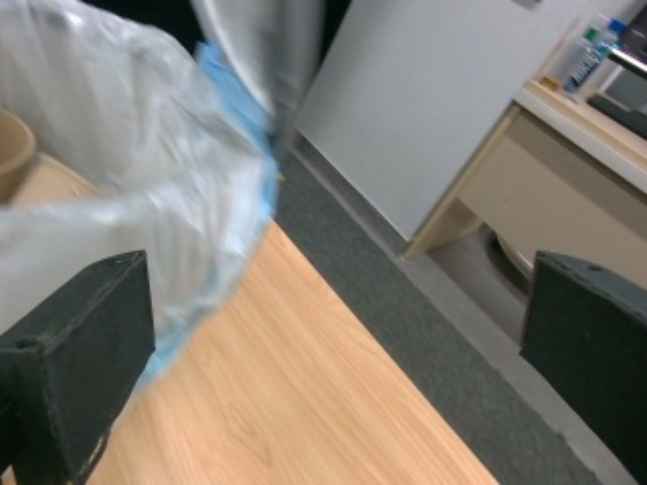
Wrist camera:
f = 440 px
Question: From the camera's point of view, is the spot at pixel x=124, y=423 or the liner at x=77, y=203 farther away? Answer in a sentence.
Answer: The spot at pixel x=124, y=423 is further.

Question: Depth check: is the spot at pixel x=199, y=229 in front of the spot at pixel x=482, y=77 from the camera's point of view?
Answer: yes

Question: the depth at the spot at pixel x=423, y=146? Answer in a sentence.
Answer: It's roughly 59 inches from the lens.

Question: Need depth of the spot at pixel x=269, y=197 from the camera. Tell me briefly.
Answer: Roughly 7 inches from the viewpoint.

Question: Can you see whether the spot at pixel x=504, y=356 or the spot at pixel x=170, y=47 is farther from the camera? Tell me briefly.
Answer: Farther: the spot at pixel x=504, y=356

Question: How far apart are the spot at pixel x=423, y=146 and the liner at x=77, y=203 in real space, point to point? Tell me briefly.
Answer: Straight line: 58 inches.

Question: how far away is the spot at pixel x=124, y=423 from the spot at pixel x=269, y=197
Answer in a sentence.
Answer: The distance is about 10 inches.

